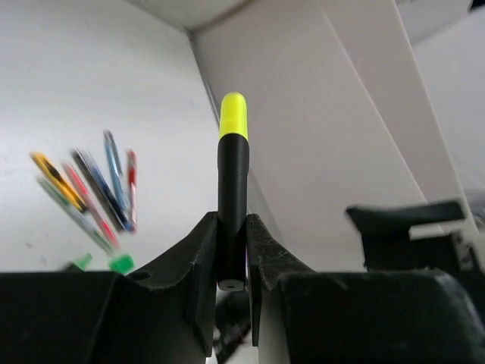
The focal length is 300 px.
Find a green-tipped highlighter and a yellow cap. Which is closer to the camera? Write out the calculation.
Green-tipped highlighter: at (120, 263), depth ≈ 45.1 cm
Yellow cap: at (233, 108), depth ≈ 16.6 cm
Depths: 16.6 < 45.1
Closer: yellow cap
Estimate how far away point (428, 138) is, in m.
0.799
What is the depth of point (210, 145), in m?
0.810
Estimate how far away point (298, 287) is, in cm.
3.3
